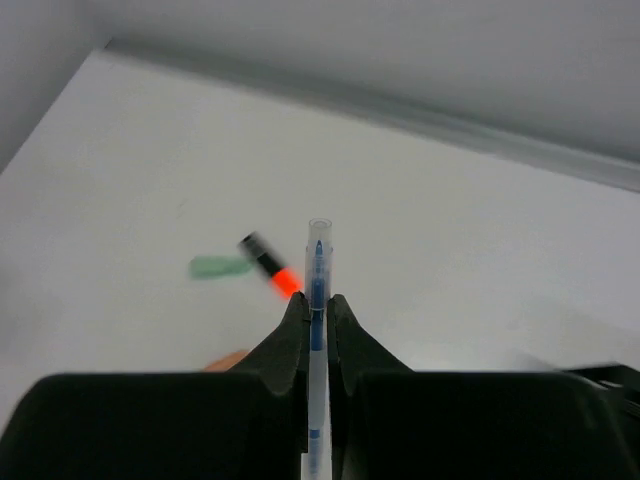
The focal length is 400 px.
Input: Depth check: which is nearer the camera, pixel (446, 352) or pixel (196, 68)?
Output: In the depth comparison of pixel (446, 352) and pixel (196, 68), the closer one is pixel (446, 352).
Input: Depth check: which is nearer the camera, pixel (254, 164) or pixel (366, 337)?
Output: In the depth comparison of pixel (254, 164) and pixel (366, 337), the closer one is pixel (366, 337).
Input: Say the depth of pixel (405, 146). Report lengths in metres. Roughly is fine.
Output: Pixel (405, 146) is at a depth of 0.55 m.
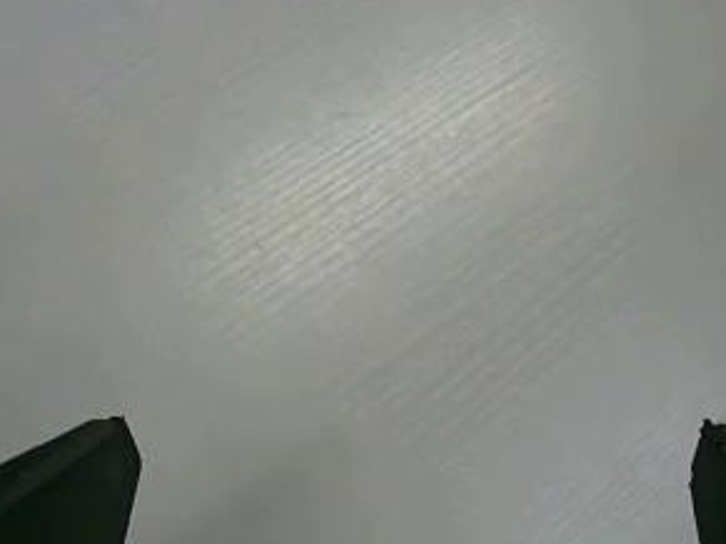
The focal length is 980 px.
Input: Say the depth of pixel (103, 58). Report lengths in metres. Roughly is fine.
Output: Pixel (103, 58) is at a depth of 0.33 m.
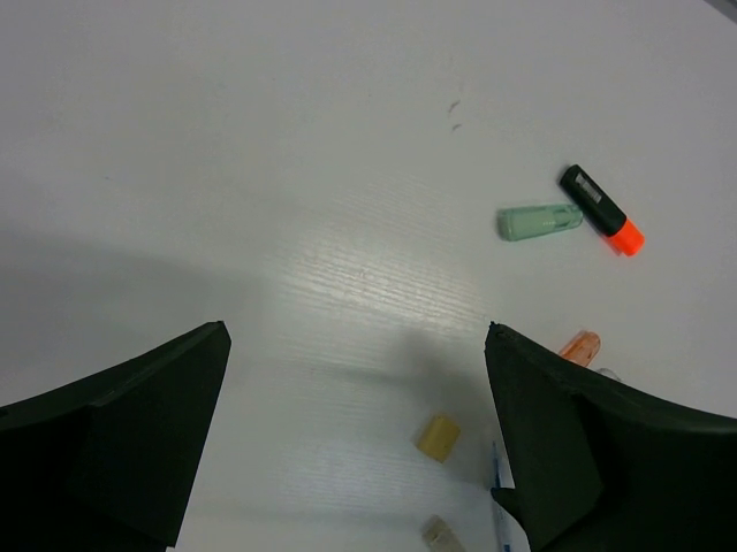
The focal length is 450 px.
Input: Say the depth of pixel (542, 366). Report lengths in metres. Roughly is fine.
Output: Pixel (542, 366) is at a depth of 0.10 m.
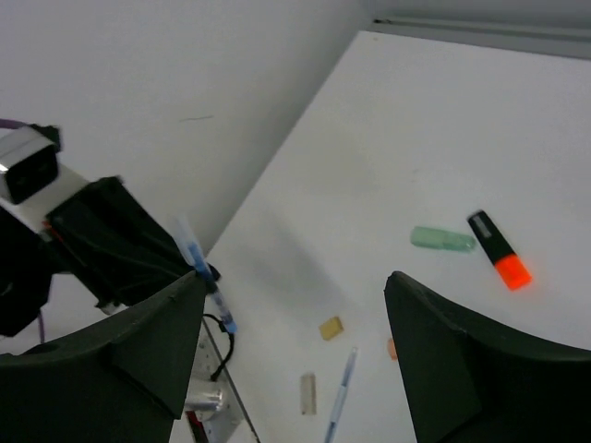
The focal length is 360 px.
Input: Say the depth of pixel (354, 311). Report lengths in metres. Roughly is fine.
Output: Pixel (354, 311) is at a depth of 0.54 m.
